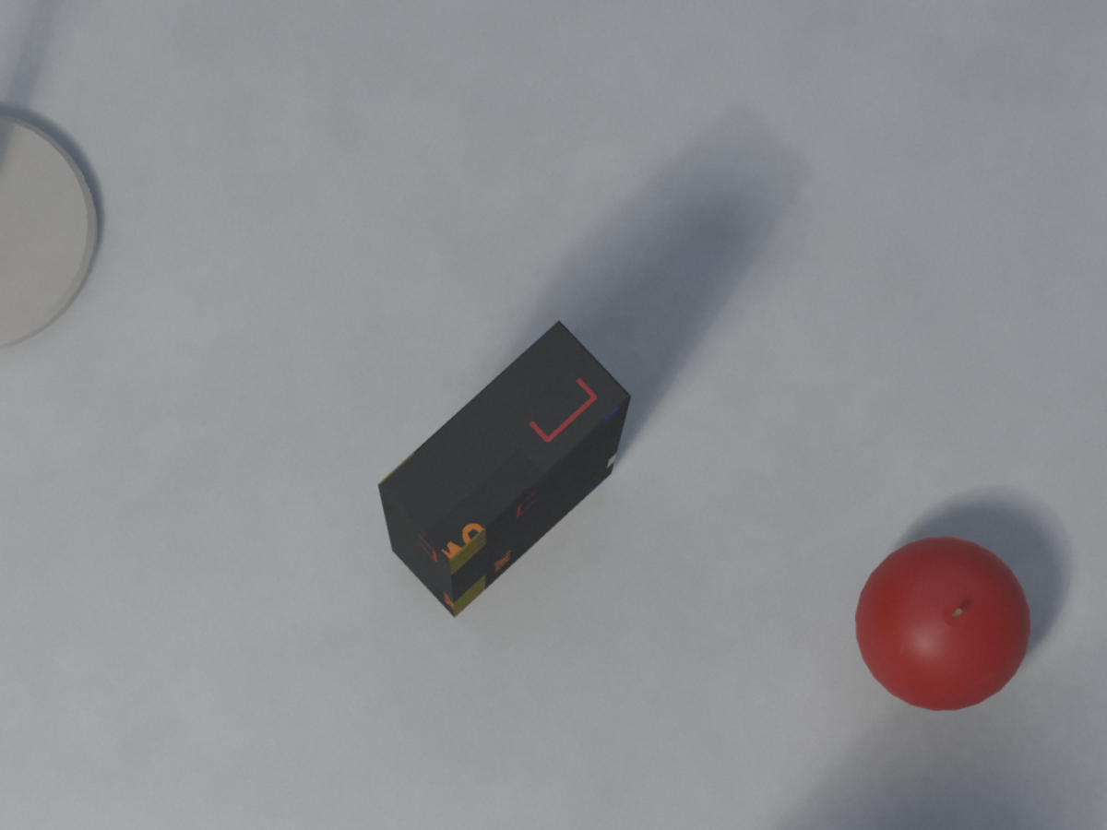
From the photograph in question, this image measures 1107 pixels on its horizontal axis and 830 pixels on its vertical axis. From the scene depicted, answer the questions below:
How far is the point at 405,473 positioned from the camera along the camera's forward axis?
3.685 ft

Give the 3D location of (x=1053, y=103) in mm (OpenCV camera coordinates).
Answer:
(223, -139, 1344)

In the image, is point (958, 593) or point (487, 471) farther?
point (958, 593)

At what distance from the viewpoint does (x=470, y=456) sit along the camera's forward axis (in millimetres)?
1125

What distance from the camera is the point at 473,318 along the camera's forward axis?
4.331ft

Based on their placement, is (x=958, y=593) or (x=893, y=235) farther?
(x=893, y=235)

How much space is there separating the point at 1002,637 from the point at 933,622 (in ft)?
0.098

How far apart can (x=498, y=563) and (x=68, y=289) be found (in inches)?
8.90

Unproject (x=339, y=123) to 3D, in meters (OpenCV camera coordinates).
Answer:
(-0.095, -0.129, 1.335)

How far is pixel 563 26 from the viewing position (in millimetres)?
1345

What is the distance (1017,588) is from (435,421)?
0.260 m

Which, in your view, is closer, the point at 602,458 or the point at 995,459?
the point at 602,458

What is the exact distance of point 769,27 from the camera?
1347 mm

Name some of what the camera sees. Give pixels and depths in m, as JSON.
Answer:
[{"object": "box", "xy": [505, 468], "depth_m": 1.124}]

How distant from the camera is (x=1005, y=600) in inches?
48.87

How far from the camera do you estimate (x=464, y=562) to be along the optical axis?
3.787 ft

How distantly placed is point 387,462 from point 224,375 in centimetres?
8.1

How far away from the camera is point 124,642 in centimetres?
129.1
